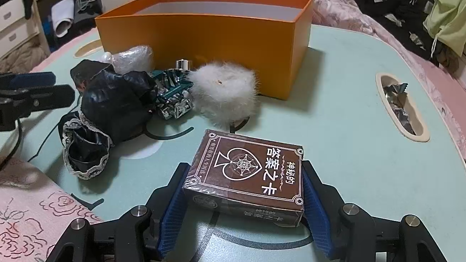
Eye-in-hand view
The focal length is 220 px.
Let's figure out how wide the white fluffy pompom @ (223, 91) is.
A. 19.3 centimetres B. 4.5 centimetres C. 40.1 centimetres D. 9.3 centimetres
B.
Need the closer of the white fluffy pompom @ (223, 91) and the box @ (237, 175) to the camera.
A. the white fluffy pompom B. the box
B.
